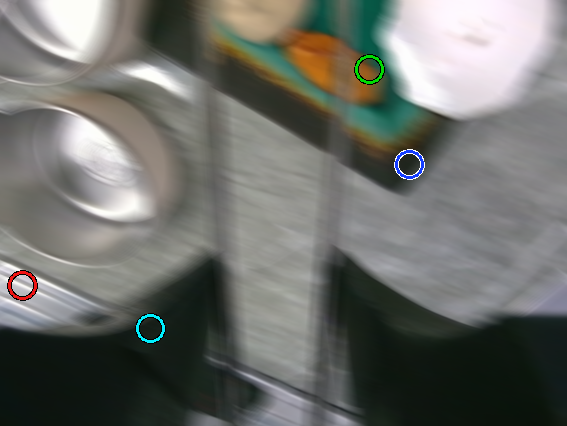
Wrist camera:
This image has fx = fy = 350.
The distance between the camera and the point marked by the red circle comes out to 13.7 in.
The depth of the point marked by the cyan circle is 2.8 in.
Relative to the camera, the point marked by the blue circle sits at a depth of 9.9 in.
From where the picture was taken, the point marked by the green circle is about 8.8 in away.
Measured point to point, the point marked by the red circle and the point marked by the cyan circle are 14.6 in apart.
